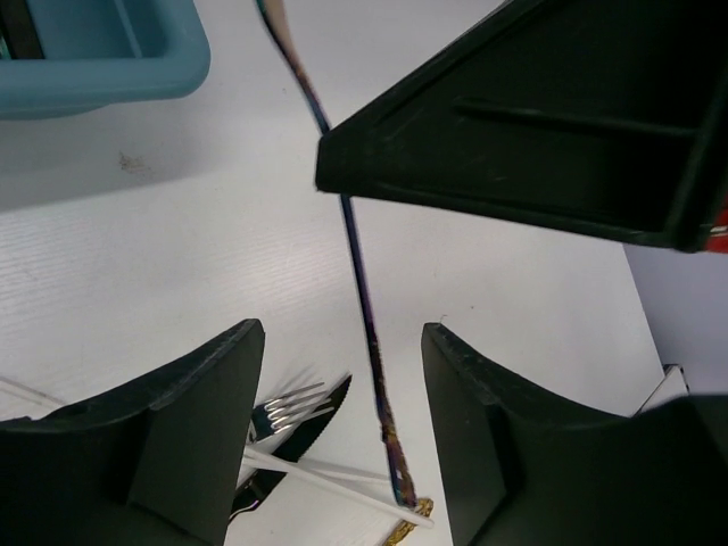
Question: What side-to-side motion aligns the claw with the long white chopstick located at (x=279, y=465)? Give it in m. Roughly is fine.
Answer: 0.05 m left.

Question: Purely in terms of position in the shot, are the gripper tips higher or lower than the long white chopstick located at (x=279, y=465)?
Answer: Higher.

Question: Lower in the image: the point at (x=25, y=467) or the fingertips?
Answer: The point at (x=25, y=467).

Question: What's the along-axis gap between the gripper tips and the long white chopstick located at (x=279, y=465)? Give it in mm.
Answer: 13 mm.

